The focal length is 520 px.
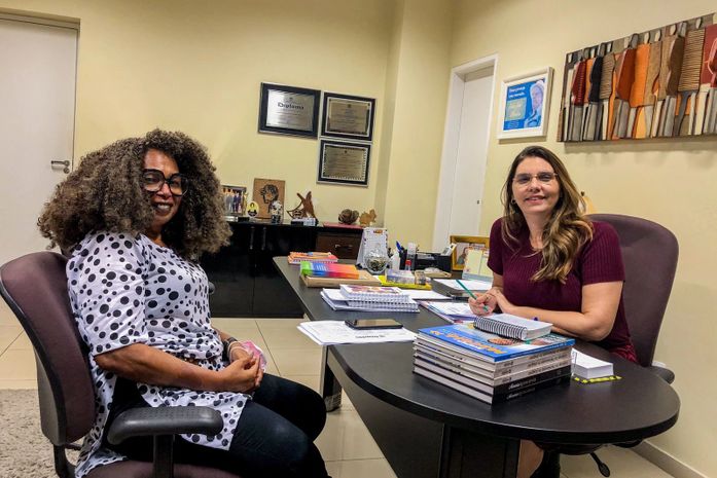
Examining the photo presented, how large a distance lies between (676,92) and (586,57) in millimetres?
676

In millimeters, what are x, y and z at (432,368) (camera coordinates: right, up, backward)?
(157, -275, -1111)

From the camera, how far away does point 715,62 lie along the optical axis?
2.16m

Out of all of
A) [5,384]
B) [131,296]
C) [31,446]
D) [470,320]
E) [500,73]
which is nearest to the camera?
[131,296]

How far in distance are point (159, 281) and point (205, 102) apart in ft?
11.2

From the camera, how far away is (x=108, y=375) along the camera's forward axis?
114 centimetres

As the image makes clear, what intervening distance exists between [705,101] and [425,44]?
2.68 metres

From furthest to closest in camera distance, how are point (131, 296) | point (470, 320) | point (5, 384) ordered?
point (5, 384), point (470, 320), point (131, 296)

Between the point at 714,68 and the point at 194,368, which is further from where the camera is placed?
the point at 714,68

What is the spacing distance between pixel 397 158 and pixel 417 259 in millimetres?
2190

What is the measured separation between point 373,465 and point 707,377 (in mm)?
1462

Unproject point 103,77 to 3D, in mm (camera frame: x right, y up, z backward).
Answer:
(-2013, 1274, -4129)

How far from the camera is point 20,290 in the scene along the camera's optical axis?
99 centimetres

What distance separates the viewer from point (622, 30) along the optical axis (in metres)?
2.71

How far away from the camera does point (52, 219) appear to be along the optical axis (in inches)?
47.9

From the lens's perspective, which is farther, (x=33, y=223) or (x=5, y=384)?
(x=33, y=223)

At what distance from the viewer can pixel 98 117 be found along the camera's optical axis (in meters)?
4.16

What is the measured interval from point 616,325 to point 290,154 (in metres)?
3.39

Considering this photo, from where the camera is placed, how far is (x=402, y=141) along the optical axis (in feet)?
14.8

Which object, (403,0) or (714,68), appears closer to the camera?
(714,68)

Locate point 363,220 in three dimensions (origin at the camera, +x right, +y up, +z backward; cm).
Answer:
(4, 16, -451)

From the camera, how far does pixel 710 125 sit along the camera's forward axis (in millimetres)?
2172

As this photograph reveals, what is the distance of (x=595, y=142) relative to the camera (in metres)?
2.86
